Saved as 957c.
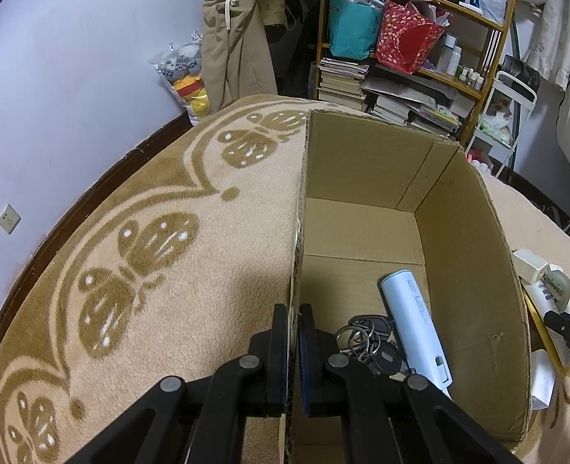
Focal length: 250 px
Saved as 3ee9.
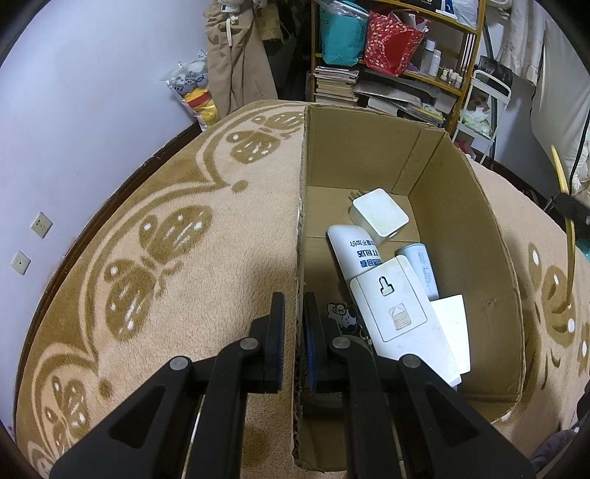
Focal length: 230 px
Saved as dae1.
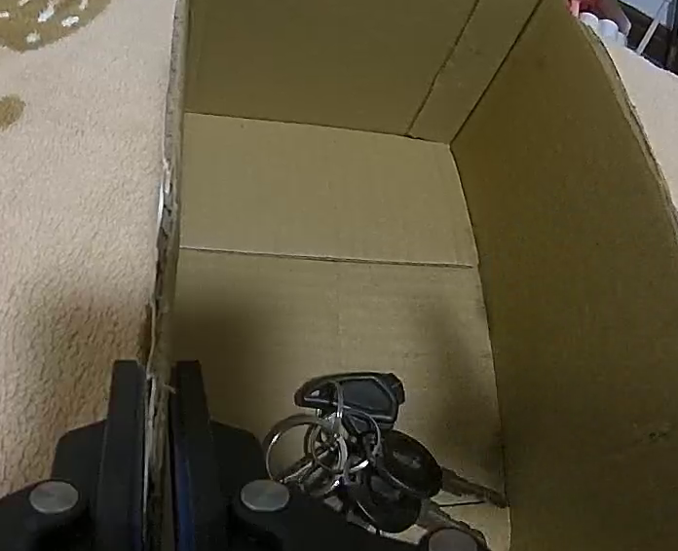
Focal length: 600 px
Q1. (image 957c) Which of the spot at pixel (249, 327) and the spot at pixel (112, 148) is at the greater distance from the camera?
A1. The spot at pixel (112, 148).

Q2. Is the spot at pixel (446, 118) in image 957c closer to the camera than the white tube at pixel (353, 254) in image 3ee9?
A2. No.

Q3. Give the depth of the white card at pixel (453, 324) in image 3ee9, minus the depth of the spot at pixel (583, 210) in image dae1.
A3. -7.2 centimeters.

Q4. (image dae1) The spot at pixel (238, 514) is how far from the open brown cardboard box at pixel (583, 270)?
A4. 15.7 centimeters.

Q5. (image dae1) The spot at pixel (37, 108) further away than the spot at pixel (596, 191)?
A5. Yes.

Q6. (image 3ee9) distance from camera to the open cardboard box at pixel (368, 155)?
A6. 20.9 centimeters.

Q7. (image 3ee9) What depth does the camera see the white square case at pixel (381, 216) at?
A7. 20.9 centimeters.

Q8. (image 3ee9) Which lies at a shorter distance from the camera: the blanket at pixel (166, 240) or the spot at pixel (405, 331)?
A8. The spot at pixel (405, 331).

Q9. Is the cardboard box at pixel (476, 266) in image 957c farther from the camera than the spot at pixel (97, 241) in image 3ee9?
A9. No.

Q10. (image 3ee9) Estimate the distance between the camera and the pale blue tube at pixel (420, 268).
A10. 17.7 centimeters.

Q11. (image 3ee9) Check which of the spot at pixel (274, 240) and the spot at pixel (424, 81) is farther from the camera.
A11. The spot at pixel (424, 81).

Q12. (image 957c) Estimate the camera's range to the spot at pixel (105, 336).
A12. 19.1 centimeters.

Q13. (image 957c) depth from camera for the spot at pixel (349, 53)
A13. 75.2 centimeters.

